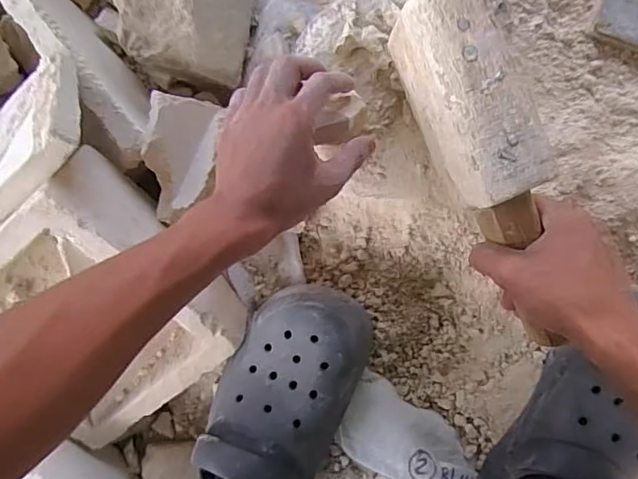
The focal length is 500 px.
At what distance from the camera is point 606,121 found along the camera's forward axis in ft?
1.344

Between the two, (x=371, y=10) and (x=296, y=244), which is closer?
(x=371, y=10)

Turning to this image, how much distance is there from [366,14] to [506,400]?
37.6cm

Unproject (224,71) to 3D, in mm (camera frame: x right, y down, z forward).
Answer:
(-82, -147, 453)

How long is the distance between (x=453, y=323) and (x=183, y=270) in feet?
0.927

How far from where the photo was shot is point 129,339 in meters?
0.277

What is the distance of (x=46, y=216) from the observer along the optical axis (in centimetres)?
36.9

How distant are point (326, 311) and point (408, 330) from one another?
4.25 inches

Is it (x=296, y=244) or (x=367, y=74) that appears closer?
(x=367, y=74)

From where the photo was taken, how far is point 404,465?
468 millimetres

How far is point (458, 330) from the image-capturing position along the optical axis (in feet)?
1.558

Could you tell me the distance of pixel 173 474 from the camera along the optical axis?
509 mm

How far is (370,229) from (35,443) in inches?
12.34

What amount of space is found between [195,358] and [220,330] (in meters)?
0.039

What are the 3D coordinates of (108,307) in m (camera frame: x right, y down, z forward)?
(-0.110, 0.036, 0.268)

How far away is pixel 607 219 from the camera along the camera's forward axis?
0.397 m

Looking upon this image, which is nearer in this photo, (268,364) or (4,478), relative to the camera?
(4,478)

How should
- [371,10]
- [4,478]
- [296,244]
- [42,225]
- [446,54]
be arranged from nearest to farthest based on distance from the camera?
[4,478] → [446,54] → [42,225] → [371,10] → [296,244]

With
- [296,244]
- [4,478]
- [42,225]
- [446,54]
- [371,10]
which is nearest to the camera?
[4,478]

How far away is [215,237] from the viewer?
1.037 feet

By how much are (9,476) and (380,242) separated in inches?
12.96

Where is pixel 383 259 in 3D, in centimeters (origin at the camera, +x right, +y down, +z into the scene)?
(6.3, 2.0, 47.4)

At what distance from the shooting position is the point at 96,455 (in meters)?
0.510
